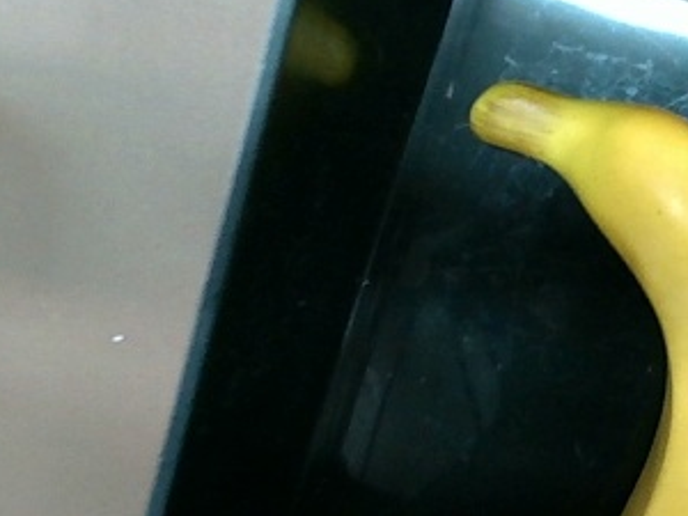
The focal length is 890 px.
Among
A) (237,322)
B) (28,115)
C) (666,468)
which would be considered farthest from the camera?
(28,115)

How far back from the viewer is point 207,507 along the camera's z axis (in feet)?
0.708

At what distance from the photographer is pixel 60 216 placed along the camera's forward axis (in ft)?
0.965

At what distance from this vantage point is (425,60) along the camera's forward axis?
0.804 ft

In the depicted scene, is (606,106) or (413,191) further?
(413,191)

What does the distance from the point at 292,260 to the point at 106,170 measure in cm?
10.4

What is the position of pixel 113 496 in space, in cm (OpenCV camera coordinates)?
(-7.6, 8.1, 30.8)

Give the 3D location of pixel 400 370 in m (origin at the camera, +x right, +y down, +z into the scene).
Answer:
(0.018, 0.035, 0.272)

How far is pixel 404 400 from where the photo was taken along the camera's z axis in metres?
0.273

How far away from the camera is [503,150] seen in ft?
0.827

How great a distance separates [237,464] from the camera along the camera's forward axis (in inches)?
8.80

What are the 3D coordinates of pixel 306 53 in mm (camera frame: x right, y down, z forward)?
(-6, -37, 172)

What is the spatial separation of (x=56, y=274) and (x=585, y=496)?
0.180m

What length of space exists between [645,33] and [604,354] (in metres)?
0.091

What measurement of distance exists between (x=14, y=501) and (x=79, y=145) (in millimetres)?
125

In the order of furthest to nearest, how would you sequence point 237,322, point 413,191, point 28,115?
1. point 28,115
2. point 413,191
3. point 237,322

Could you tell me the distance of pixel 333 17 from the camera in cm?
17.9

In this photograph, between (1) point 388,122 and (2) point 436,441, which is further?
(2) point 436,441

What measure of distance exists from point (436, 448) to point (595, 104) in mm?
115

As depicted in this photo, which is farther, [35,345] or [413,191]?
[35,345]

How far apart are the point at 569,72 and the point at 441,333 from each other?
0.276ft

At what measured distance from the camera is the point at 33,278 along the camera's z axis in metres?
0.301

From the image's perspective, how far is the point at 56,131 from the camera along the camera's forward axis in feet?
0.949
